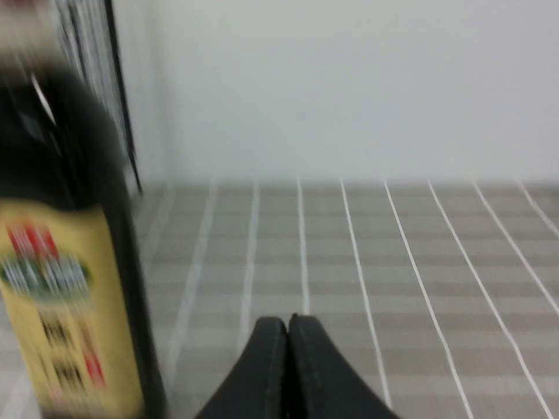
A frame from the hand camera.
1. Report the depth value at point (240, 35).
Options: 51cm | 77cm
51cm
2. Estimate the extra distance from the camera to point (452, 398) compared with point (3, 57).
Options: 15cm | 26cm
15cm
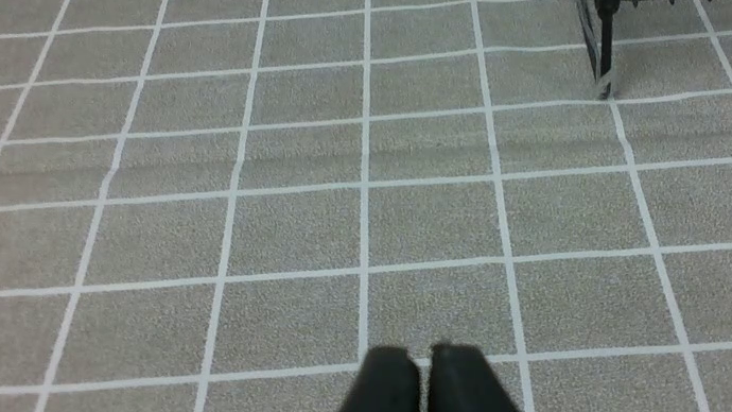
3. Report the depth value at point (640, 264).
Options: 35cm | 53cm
35cm
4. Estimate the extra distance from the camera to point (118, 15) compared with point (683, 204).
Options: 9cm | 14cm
14cm
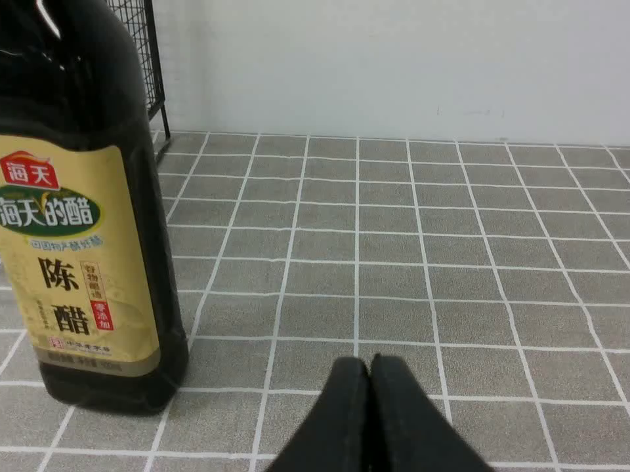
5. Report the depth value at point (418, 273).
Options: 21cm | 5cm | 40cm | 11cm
40cm
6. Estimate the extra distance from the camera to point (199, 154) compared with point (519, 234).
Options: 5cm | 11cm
11cm
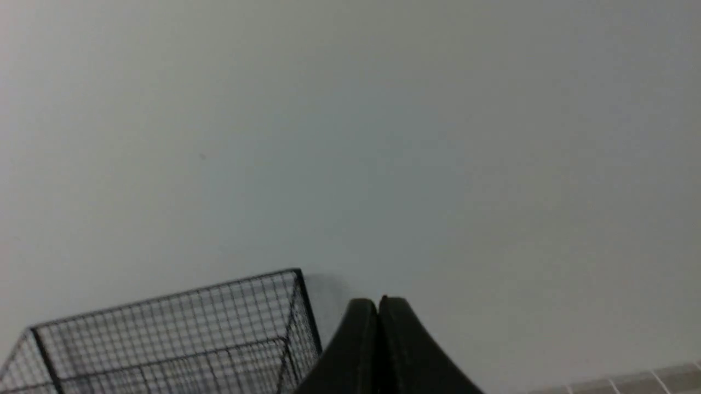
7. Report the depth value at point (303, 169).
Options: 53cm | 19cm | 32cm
53cm
